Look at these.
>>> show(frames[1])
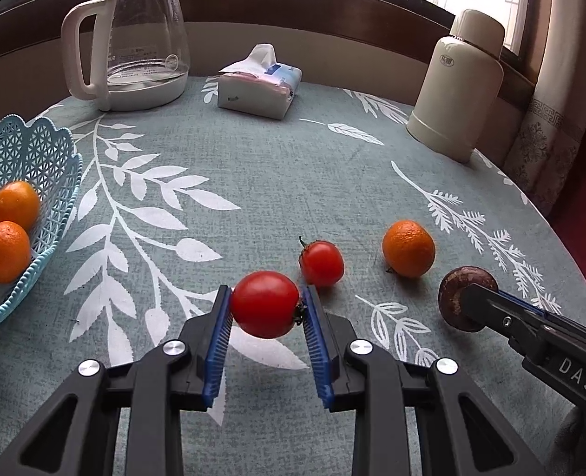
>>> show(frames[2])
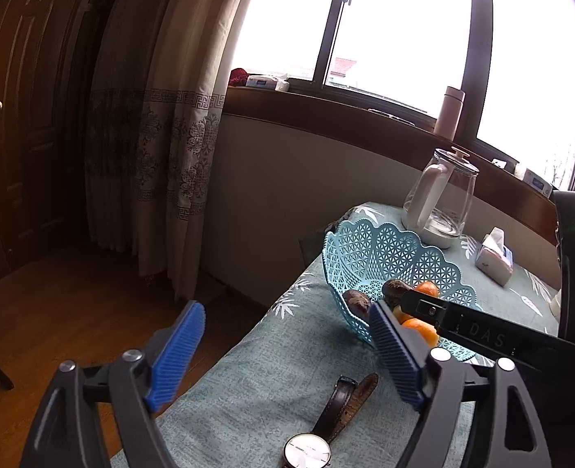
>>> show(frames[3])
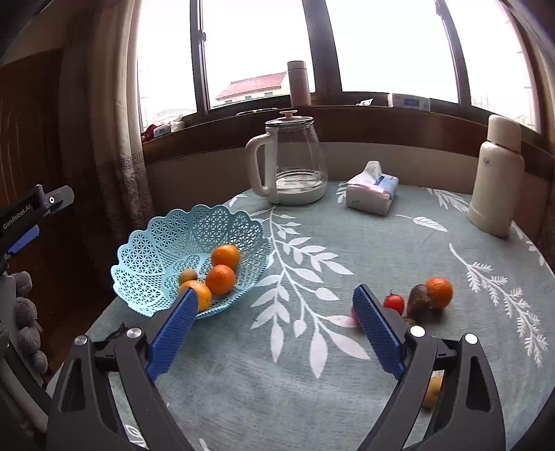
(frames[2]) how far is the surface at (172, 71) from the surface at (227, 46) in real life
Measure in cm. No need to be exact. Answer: roughly 23 centimeters
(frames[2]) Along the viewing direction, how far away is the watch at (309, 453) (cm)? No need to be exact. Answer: About 12 centimeters.
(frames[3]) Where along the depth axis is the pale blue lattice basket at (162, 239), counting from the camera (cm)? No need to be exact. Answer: Close to 32 centimeters.
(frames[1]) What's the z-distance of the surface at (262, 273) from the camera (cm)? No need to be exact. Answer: I'd estimate 12 centimeters.
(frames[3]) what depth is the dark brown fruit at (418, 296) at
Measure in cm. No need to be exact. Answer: That's 17 centimeters.
